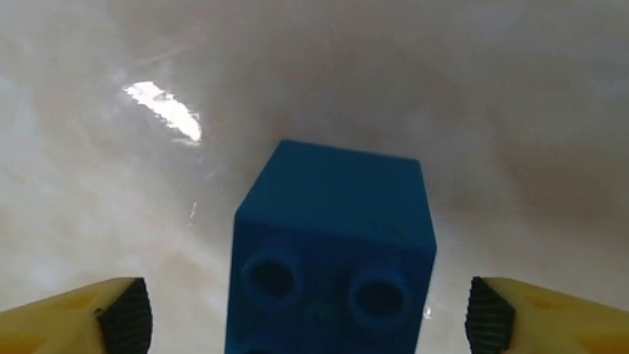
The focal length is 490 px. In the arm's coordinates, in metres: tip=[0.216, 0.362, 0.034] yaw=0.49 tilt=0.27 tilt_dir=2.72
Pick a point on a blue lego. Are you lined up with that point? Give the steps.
Blue lego: at (333, 273)
Spot straight below the gripper: (310, 302)
Offset right in the image: about 0.006 m
Offset up in the image: about 0.016 m
Image right, in the arm's axes = (cos(yaw), sin(yaw)) = (cos(0.49), sin(0.49)) = (0.882, 0.471)
Image up, in the arm's axes = (-sin(yaw), cos(yaw)) = (-0.471, 0.882)
Move = offset right * image right + offset up * image up = 0.006 * (0.882, 0.471) + 0.016 * (-0.471, 0.882) = (-0.002, 0.017) m
Target = tip + move = (0.216, 0.362) + (-0.002, 0.017) = (0.214, 0.379) m
Length of the move = sqrt((-0.002)^2 + 0.017^2) = 0.017 m
Lined up (within 0.02 m)? 0.017 < 0.02, so yes
